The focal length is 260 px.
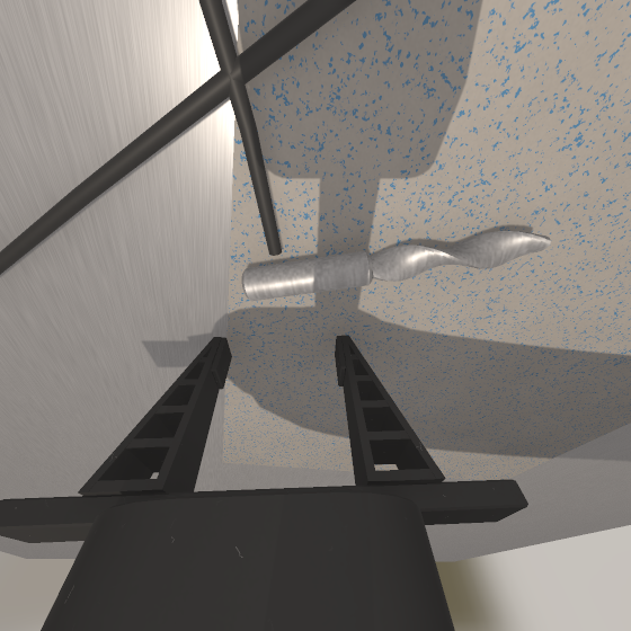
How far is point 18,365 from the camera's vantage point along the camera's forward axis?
12.2 cm

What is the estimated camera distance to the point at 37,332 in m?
0.109

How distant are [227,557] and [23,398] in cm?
17.8

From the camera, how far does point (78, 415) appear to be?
0.504 feet

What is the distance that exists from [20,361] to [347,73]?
0.576 feet

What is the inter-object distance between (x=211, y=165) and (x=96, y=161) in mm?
30

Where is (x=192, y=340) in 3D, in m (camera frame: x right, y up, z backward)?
(-0.055, -0.011, -0.113)

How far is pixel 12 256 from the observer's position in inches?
3.13

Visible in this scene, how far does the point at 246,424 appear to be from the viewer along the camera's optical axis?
6.39 inches

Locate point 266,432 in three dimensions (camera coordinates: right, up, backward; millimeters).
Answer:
(-33, -78, -170)

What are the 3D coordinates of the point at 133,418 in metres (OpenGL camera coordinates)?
(-0.112, -0.063, -0.157)

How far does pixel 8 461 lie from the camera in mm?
197

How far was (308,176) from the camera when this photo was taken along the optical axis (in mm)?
70

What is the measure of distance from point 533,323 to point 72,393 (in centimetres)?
23.0

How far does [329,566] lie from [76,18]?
112mm

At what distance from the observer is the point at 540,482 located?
0.846 ft

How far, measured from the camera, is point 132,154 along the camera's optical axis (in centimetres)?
6.3
